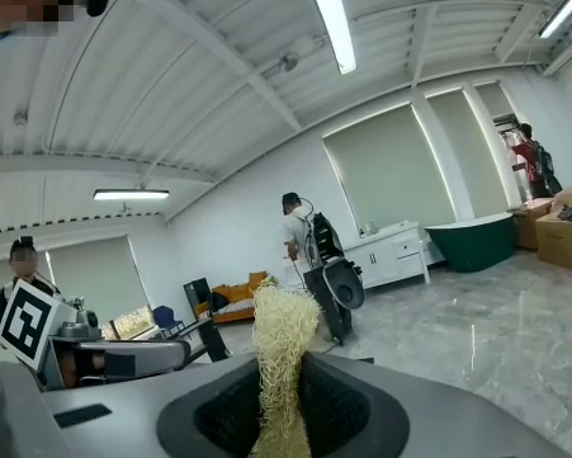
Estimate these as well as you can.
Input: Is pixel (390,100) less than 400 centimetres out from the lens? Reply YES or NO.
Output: YES
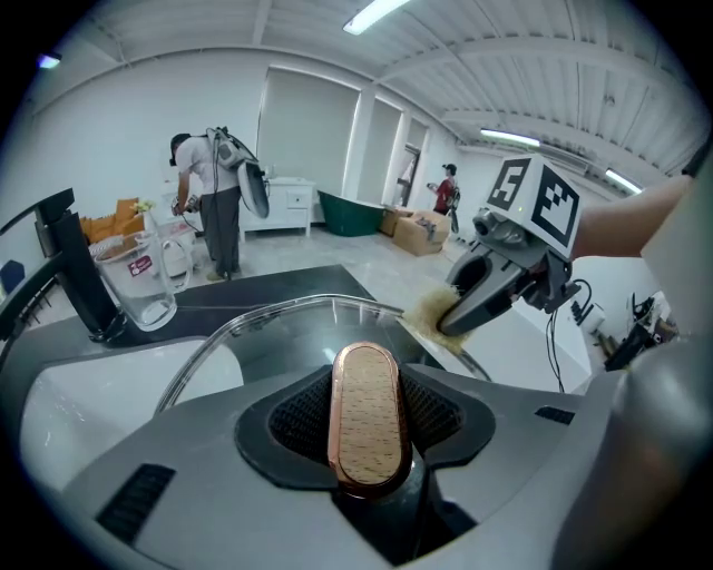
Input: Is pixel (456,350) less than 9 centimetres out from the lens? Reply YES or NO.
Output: NO
